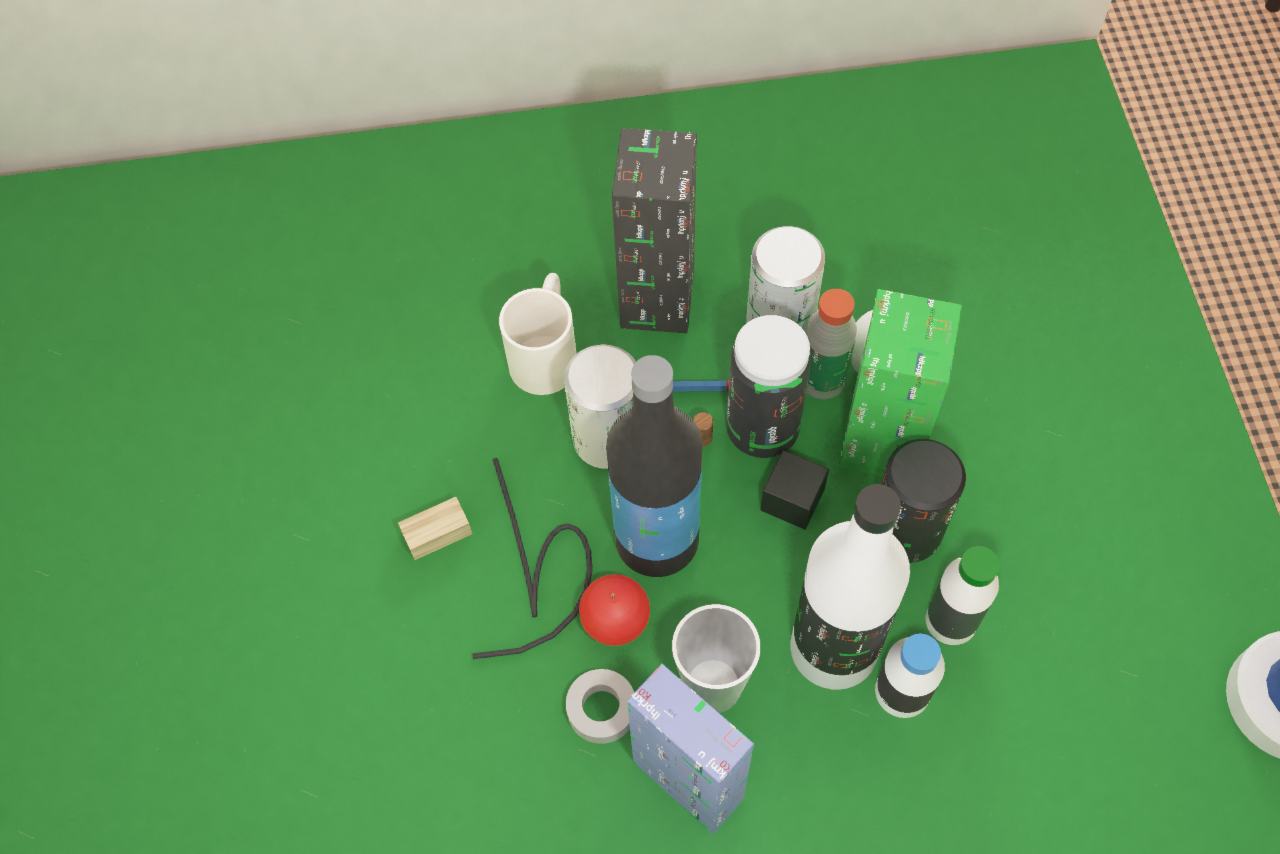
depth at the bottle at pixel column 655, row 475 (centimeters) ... 108
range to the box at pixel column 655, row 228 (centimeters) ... 122
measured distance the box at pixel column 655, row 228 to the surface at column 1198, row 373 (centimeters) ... 54
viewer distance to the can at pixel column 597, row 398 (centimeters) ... 120
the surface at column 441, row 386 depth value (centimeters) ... 135
